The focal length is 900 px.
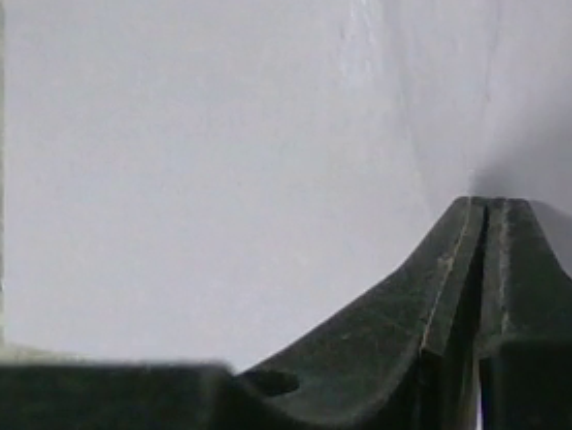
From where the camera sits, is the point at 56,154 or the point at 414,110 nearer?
the point at 414,110

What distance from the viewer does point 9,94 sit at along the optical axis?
16.9cm

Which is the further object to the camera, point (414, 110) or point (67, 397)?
point (414, 110)

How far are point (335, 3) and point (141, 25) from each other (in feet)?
0.109

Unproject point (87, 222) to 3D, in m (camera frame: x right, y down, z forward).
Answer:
(-0.034, 0.001, 0.177)

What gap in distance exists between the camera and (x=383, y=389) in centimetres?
7.2

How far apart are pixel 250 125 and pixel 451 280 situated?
6.1cm

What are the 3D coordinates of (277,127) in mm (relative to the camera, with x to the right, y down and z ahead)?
(-1, -15, 155)

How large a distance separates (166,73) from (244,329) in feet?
0.165

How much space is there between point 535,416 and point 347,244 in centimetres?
12.9

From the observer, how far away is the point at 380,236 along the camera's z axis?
159 mm

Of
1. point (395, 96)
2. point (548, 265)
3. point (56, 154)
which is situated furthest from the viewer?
point (56, 154)

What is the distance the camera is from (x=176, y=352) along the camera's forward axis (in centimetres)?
18.4

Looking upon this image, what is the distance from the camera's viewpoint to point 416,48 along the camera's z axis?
0.461ft

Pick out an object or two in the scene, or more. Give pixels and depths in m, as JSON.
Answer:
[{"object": "grey paper", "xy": [191, 27], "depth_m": 0.152}]

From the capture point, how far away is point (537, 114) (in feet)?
0.456

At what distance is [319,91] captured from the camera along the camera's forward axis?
15.0cm

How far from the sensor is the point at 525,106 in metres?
0.139
